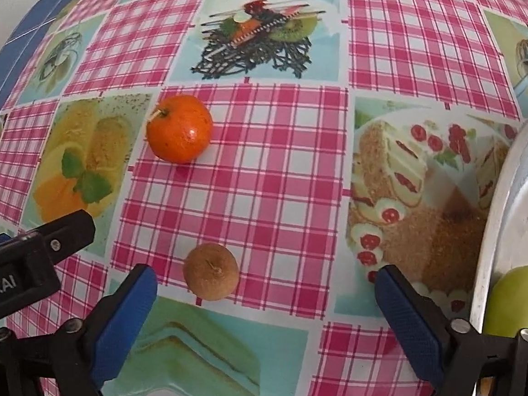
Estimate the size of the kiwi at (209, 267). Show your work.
Physical size: about 2.6 cm
Opposite edges: (200, 245), (222, 299)
Apparent size = sqrt((222 - 200)^2 + (299 - 245)^2) = 58 px
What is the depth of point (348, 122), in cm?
14.3
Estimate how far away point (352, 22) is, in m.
0.165
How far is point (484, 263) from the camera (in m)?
0.081
